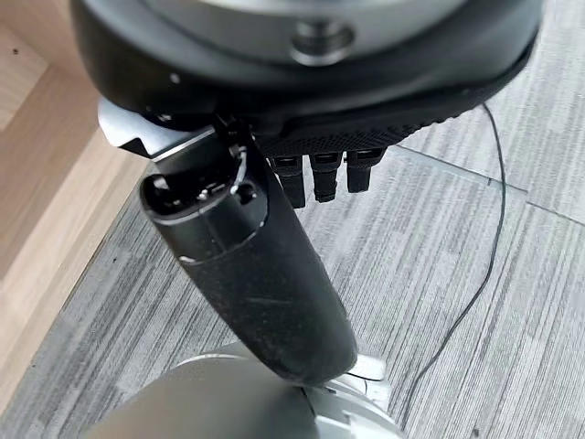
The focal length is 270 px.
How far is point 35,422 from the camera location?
0.57 meters

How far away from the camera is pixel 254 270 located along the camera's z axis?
68mm

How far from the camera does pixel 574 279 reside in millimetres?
525

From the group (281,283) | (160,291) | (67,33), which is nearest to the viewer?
(281,283)

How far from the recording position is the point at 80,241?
0.58 metres

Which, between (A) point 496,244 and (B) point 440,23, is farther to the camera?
(A) point 496,244

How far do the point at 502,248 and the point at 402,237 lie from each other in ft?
0.63

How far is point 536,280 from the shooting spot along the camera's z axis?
0.53m

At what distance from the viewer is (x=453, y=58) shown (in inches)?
1.71

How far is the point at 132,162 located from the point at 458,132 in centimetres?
73.2

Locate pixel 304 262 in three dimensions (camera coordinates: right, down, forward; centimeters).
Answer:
(0.4, 1.0, 7.8)

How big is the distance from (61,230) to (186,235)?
0.68 meters

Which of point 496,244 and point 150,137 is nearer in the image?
point 150,137

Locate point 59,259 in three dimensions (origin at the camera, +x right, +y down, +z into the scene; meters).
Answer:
(-0.471, 0.063, 0.559)

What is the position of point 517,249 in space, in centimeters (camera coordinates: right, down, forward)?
(45.1, 4.2, 54.7)

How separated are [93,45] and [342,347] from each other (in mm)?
111

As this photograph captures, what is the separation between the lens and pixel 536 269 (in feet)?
1.76

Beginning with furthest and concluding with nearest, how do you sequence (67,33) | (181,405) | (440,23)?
(67,33) > (181,405) > (440,23)

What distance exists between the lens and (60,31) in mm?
450

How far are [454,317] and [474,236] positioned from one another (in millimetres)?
170

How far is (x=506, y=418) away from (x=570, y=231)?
38.1 centimetres

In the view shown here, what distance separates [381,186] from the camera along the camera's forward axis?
0.61 meters

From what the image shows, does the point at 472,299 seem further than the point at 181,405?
Yes
